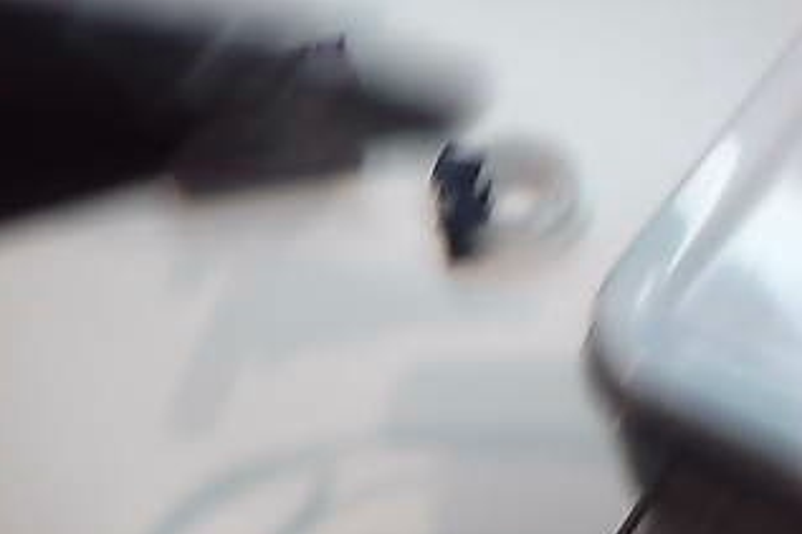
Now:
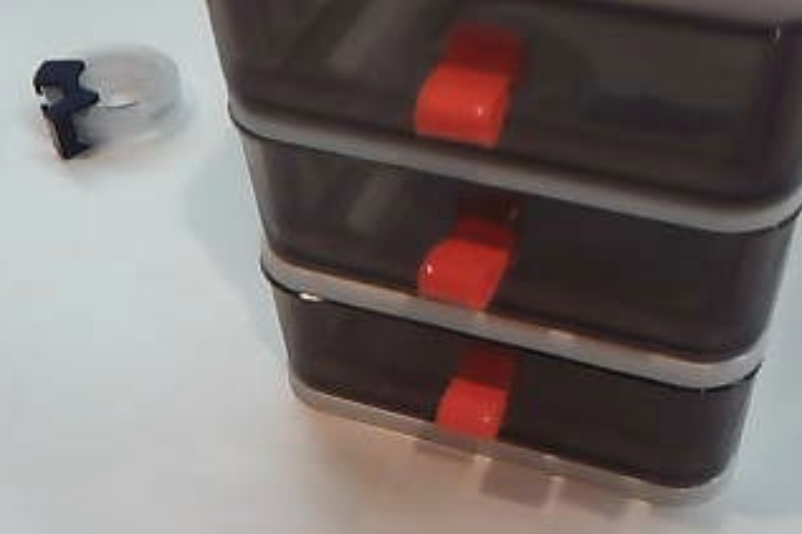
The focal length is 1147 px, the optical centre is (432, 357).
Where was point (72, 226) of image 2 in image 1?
[449, 356]
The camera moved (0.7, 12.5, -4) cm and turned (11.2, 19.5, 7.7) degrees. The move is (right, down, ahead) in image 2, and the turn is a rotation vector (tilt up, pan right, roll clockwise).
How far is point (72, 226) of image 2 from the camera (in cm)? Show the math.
In image 1: (449, 356)
Lens distortion: small
Corrected for the turn = (449, 356) rotated by (-11.2, -19.5, -7.7) degrees = (57, 616)
Disparity in y = 616 - 226 = 390 px
Pixels from centre = 616 - 357 = 259 px
Depth = (focal length · move down - pixels from centre · move ahead) / disparity = (1147 · 12.5 - 259 · (-4)) / 390 = (14337.5 - (-1036)) / 390 = 15373.5 / 390 = 39.4 cm
